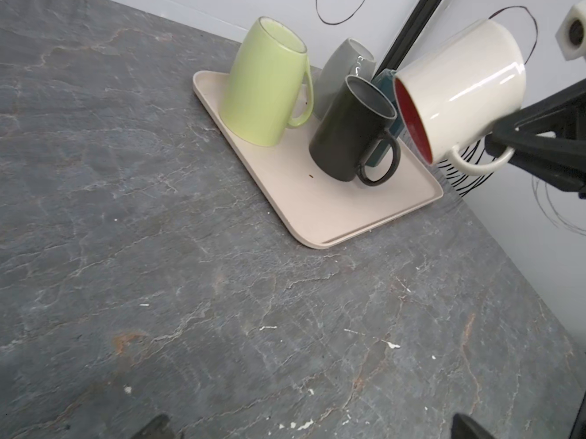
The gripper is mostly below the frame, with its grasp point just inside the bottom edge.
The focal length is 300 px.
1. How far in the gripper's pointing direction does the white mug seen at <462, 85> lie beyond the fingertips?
8.1 inches
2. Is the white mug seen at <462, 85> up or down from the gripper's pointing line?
Up
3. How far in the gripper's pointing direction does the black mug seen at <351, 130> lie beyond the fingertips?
13.1 inches
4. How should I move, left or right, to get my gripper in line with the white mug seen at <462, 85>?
Right
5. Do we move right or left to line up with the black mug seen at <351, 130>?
Right
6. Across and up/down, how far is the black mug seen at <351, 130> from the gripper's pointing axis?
1.8 inches right, 2.1 inches up
